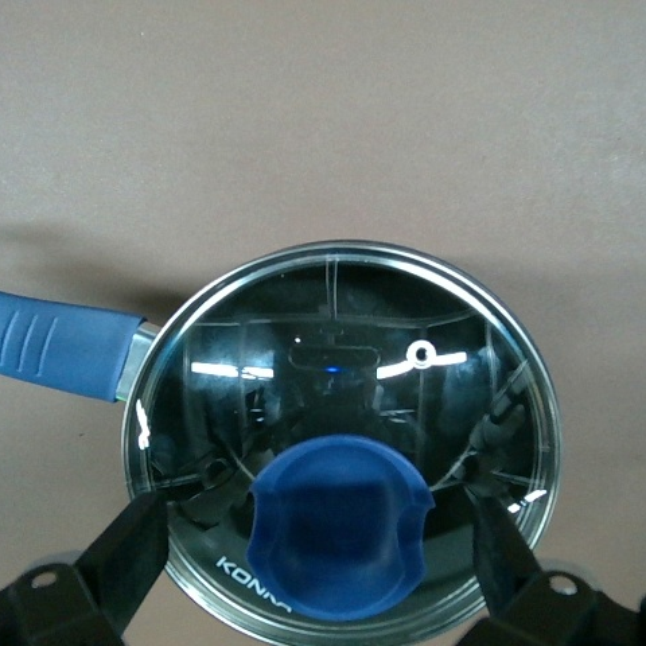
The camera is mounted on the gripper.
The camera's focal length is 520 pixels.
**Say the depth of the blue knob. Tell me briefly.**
The blue knob lies at roughly 0.160 m from the camera.

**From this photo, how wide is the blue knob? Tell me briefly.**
The width across the blue knob works out to 0.052 m.

